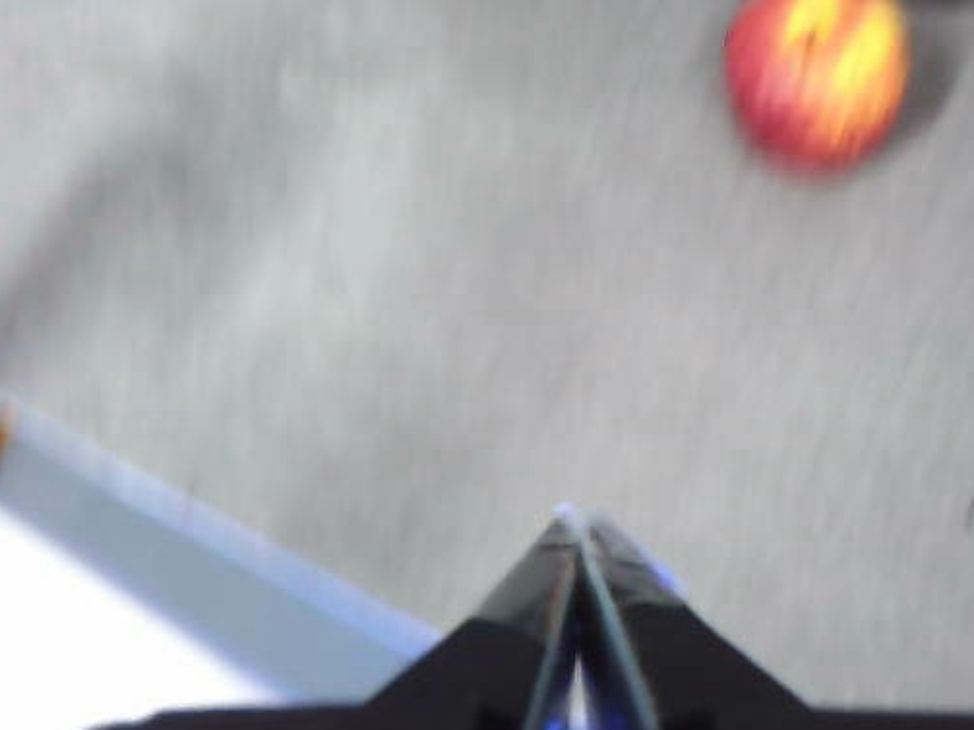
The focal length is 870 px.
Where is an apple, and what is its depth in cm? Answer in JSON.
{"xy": [820, 64], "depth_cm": 32.9}
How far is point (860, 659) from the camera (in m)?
0.305
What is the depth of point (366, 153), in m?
0.482
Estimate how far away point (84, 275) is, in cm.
52.3
